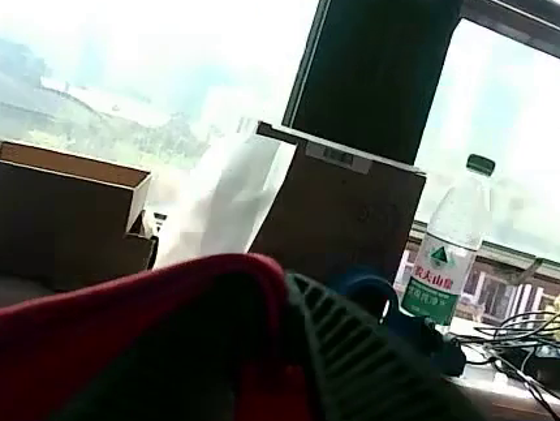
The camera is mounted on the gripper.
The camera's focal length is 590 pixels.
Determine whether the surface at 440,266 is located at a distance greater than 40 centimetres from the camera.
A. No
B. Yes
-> B. Yes
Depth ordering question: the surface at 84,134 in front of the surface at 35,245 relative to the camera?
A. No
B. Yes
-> A. No
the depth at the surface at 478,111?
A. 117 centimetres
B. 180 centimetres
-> A. 117 centimetres
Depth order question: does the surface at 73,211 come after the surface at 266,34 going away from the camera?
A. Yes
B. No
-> B. No
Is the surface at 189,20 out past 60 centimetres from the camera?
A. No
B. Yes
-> B. Yes
